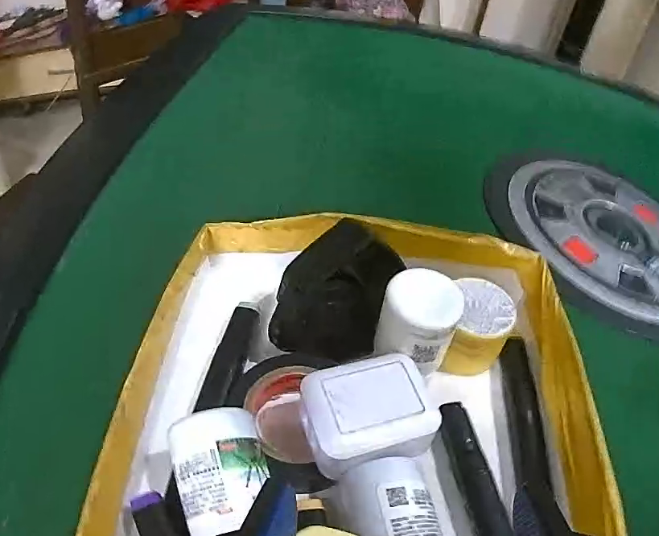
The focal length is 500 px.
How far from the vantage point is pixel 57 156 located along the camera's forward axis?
34.3 centimetres

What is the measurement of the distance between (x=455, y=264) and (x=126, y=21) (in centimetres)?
208.1

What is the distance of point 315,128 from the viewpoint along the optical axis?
39.4 centimetres

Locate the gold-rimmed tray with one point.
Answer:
(582,385)

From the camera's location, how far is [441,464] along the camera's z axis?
0.19 m

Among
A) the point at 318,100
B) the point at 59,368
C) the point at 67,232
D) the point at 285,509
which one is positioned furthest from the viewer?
the point at 318,100

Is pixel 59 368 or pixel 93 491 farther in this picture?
pixel 59 368

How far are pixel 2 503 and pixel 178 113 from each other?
0.33 metres

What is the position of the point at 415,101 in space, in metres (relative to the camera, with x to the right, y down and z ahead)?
(0.077, -0.162, 0.454)

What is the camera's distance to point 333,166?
35.5 cm

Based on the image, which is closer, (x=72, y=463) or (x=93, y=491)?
(x=93, y=491)

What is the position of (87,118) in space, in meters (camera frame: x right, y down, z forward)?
(-0.216, -0.139, 0.388)

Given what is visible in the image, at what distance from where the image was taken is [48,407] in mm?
200

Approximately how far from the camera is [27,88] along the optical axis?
178.1 centimetres

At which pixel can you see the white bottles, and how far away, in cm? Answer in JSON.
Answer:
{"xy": [405, 530], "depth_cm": 14.2}

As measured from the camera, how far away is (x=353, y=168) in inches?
13.95

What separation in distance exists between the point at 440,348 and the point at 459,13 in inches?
87.67

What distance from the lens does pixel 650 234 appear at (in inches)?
13.77

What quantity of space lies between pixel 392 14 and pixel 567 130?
1.55 m
